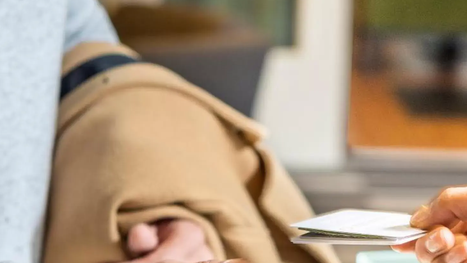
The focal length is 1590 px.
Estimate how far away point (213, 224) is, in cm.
114.5
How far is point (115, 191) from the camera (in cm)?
113.0
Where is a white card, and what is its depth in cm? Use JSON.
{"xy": [362, 225], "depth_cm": 97.9}
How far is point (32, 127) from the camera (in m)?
1.144
